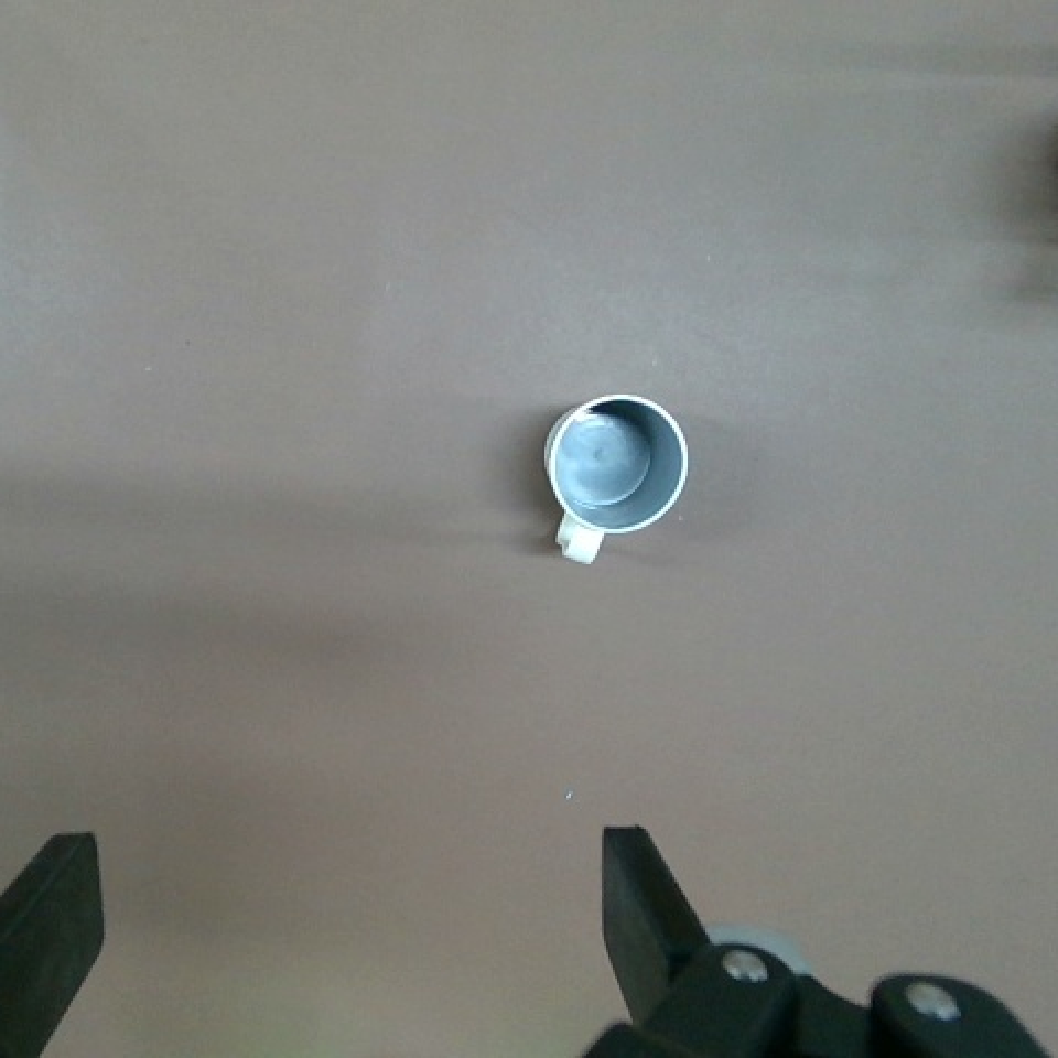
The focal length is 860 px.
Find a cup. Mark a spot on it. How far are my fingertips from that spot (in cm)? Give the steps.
Where the fingertips would meet: at (355, 842), depth ~ 16.4 cm
Cup: at (613, 452), depth ~ 60.7 cm
Ahead = object depth - fingertip depth = 60.7 - 16.4 = 44.3 cm
Right of the fingertips ~ 15.5 cm
Down from the fingertips ~ -11.6 cm
Total distance = sqrt(ahead**2 + right**2 + down**2) = sqrt(44.3**2 + 15.5**2 + (-11.6)**2) = 48.3 cm
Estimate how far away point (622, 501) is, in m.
0.607
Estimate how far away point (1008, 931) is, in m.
0.632
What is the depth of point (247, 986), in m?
0.700
